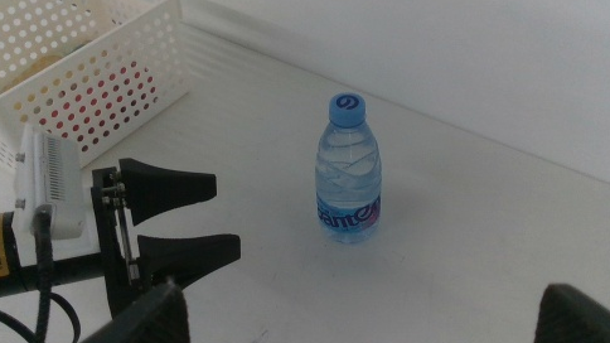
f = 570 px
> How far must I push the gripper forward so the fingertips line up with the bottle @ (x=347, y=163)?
approx. 15.0 in
